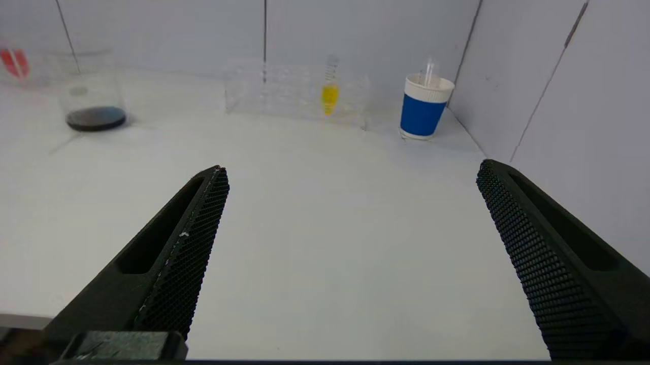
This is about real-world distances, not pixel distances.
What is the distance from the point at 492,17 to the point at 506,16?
43mm

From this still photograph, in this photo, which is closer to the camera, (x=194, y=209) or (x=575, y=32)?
(x=194, y=209)

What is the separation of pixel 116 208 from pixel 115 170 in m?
0.07

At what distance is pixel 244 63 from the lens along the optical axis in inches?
26.93

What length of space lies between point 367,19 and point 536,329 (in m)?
0.57

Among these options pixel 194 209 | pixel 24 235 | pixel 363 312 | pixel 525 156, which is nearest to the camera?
pixel 194 209

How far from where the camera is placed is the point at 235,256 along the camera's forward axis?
0.29 m

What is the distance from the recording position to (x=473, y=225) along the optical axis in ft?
1.23

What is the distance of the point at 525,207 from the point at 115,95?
518 mm

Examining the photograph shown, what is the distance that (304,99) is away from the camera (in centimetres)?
55.7

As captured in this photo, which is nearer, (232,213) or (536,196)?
(536,196)

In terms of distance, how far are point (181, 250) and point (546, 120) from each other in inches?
17.79

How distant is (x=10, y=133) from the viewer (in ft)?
1.40

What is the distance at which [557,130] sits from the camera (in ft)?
1.26

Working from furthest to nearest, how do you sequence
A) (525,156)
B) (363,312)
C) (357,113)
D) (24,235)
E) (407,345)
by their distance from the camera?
(357,113), (525,156), (24,235), (363,312), (407,345)

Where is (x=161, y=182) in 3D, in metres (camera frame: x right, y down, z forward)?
(-0.188, -0.005, 0.373)

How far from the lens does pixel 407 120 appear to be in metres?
0.54

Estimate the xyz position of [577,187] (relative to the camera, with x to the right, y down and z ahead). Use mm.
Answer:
(262, 0, 344)

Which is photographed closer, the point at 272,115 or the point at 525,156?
the point at 525,156

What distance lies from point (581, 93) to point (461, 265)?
231 millimetres

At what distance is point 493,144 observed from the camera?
51.7 centimetres

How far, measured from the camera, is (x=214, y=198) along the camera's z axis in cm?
11.3

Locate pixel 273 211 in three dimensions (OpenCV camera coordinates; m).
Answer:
(-0.057, 0.026, 0.353)
